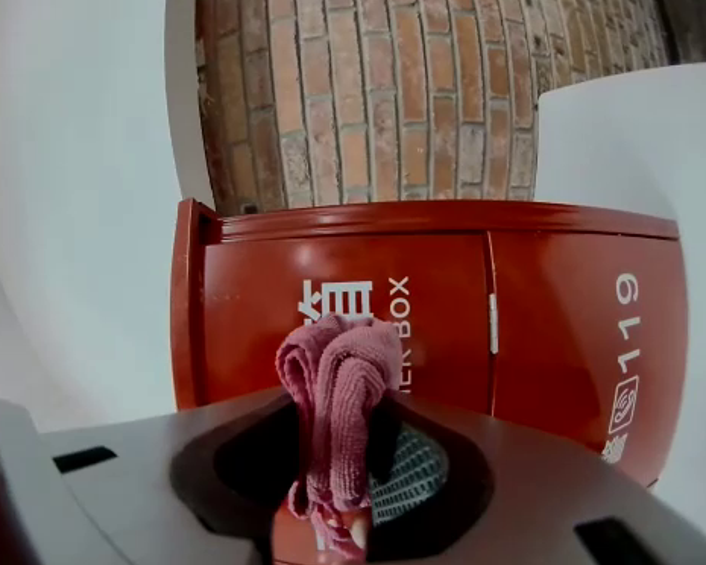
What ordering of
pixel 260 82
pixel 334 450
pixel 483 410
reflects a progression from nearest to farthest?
pixel 334 450 < pixel 483 410 < pixel 260 82

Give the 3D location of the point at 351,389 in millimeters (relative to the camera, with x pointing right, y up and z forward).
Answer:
(0, -39, 80)

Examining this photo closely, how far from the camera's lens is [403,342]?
0.434ft

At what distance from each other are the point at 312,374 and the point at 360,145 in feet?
1.417

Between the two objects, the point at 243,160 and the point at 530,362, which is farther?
the point at 243,160

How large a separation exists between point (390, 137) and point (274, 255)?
1.247 ft

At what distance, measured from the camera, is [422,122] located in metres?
0.371

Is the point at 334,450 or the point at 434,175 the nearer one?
the point at 334,450

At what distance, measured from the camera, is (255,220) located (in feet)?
0.468

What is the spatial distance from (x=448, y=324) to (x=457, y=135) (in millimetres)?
422

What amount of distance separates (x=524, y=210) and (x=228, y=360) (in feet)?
0.734

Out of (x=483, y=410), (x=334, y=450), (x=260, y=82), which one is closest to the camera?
(x=334, y=450)

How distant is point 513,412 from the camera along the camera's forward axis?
12.7 centimetres

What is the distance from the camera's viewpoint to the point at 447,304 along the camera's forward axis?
0.437 feet

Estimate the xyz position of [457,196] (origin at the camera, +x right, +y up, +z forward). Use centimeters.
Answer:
(21.7, 17.4, 43.3)

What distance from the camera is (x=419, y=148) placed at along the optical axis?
1.294ft

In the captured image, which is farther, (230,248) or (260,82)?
(260,82)

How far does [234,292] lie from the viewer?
136 mm

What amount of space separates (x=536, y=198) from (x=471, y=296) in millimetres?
473

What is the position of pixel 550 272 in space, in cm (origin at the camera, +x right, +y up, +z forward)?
(13.6, 0.5, 13.2)

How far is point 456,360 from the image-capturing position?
0.131m

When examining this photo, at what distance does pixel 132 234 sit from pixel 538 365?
0.603 metres

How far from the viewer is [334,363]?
0.275 ft
